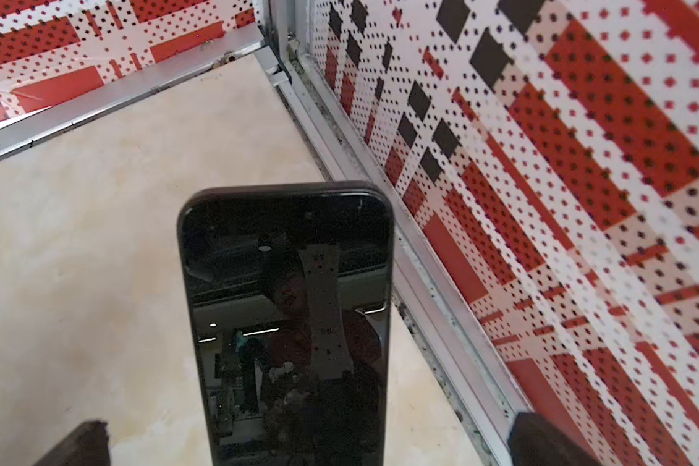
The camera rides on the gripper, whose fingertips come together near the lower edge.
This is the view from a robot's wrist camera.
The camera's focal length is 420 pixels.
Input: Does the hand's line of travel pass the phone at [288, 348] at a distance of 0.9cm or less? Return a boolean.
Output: false
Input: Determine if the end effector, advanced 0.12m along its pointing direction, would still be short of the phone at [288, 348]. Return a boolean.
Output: false
